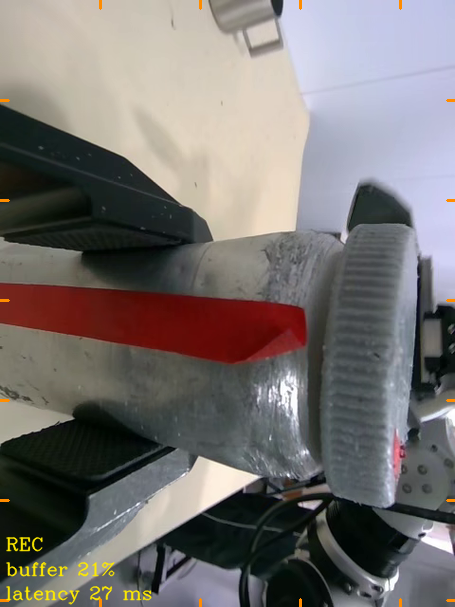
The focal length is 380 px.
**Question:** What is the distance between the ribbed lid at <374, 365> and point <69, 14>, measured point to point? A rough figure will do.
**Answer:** 315 millimeters.

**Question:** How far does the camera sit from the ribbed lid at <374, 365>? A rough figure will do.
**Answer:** 54 millimeters.

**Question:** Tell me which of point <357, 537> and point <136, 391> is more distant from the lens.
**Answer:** Point <357, 537>.

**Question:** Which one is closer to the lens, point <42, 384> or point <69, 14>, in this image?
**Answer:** Point <42, 384>.

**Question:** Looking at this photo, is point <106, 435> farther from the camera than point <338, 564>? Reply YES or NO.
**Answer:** NO.

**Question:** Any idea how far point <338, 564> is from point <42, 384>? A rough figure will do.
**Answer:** 284 millimeters.

